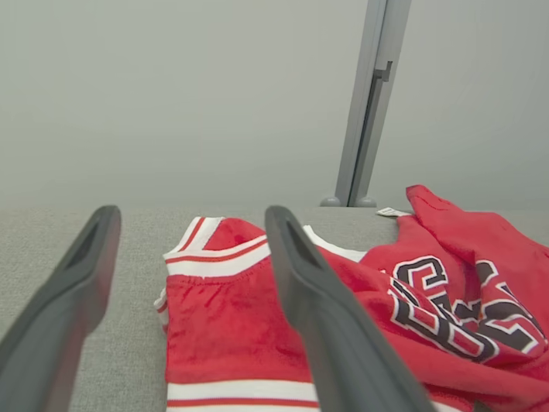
- range to the spot at pixel (x=188, y=187): 770 millimetres
- the spot at pixel (x=507, y=246) or the spot at pixel (x=210, y=149) farther away: the spot at pixel (x=210, y=149)
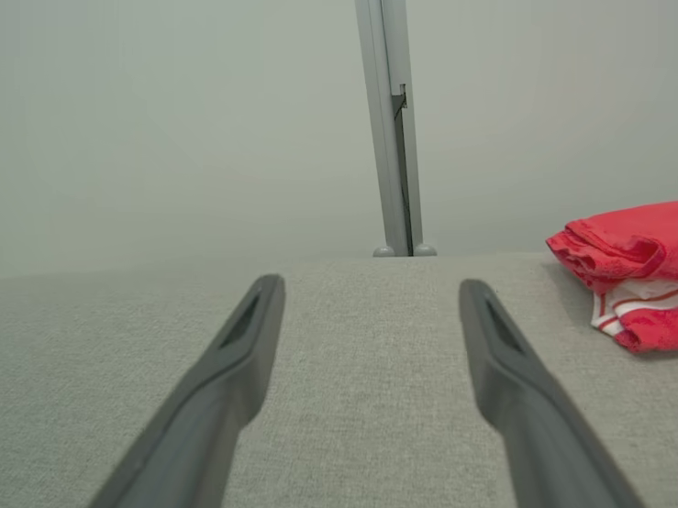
- range to the spot at pixel (x=420, y=171): 722 millimetres
- the spot at pixel (x=507, y=236) or the spot at pixel (x=616, y=82) farther away: the spot at pixel (x=507, y=236)
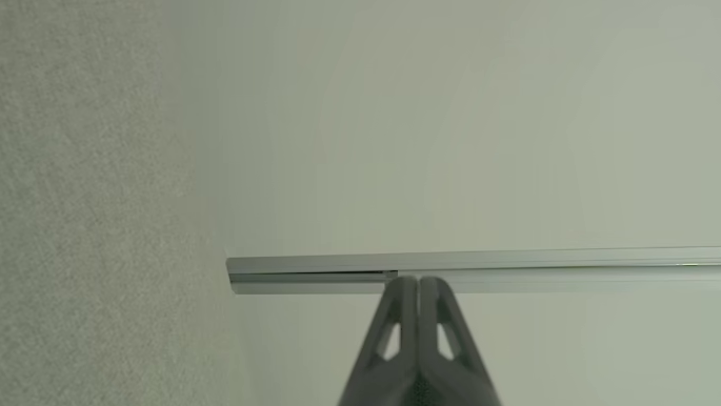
- range to the spot at pixel (x=318, y=369): 845 millimetres
- the spot at pixel (x=26, y=227) or the spot at pixel (x=368, y=108) farther away: the spot at pixel (x=368, y=108)
